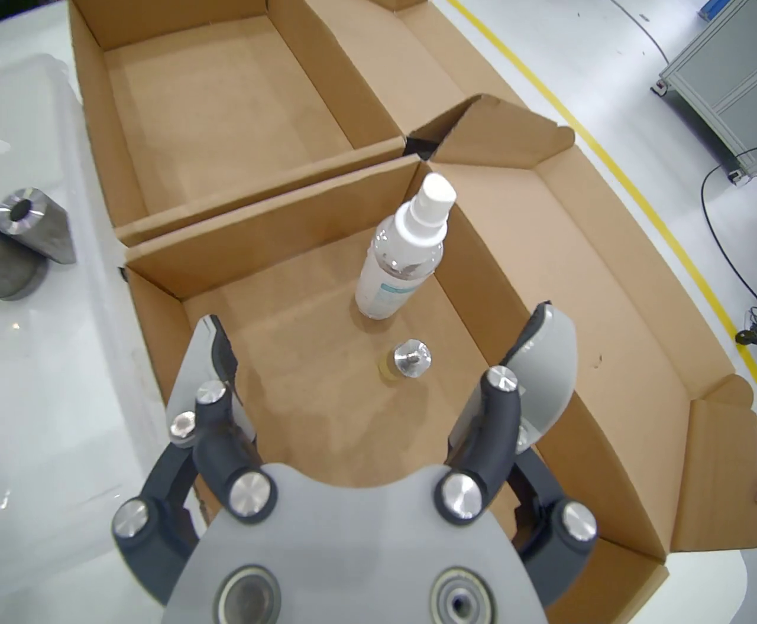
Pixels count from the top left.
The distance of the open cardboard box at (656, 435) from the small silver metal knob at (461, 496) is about 253 mm.
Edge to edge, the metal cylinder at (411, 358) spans 23 mm.
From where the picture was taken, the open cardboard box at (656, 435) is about 194 mm away.
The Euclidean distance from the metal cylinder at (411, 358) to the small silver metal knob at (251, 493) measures 138 mm.
